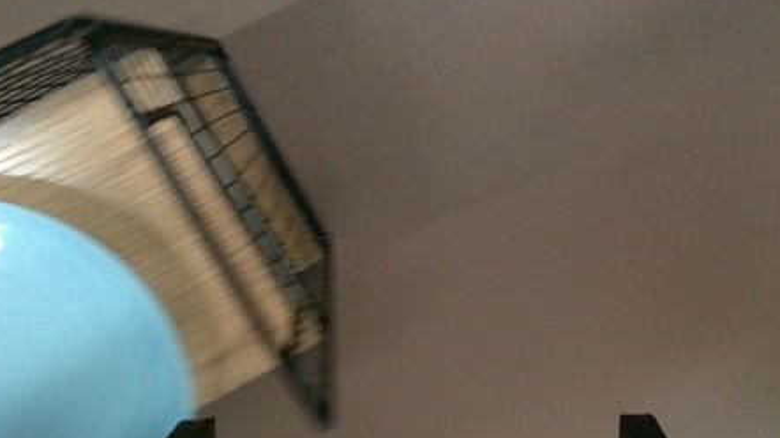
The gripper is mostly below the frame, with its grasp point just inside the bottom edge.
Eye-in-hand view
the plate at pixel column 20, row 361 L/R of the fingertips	Left.
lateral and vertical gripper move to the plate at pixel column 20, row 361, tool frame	17 centimetres left and 3 centimetres down.
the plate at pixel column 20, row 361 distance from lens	28 centimetres.
